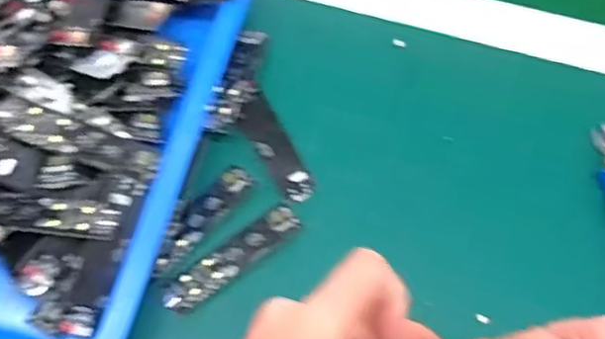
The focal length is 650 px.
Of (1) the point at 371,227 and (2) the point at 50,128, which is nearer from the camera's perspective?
(2) the point at 50,128

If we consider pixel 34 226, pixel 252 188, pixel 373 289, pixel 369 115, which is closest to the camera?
pixel 373 289

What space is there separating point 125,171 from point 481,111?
240 millimetres

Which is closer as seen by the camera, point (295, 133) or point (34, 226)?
point (34, 226)

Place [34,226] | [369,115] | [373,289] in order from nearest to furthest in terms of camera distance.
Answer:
[373,289] < [34,226] < [369,115]

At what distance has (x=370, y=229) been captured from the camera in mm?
437

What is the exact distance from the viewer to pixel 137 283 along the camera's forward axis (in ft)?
1.161

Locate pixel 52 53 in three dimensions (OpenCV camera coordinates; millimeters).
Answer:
(-154, -71, 403)

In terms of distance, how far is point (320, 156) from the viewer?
0.433m

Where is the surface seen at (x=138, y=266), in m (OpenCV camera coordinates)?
(-0.090, 0.053, 0.358)

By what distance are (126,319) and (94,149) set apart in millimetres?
99

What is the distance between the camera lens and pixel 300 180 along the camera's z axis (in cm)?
41.3

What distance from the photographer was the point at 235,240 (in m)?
0.399

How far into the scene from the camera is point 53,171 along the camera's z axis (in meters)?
0.363

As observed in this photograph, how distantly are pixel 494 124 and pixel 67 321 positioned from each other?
0.297 m

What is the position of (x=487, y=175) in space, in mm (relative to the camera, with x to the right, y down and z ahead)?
(124, 4, 436)

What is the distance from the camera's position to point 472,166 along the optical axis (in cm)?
43.7

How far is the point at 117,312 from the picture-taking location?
0.349m

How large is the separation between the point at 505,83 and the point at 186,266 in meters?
0.250

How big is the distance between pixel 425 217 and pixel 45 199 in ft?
0.780

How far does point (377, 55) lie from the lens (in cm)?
46.3

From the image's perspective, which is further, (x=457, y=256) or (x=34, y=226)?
(x=457, y=256)

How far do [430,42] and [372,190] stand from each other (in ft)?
0.388
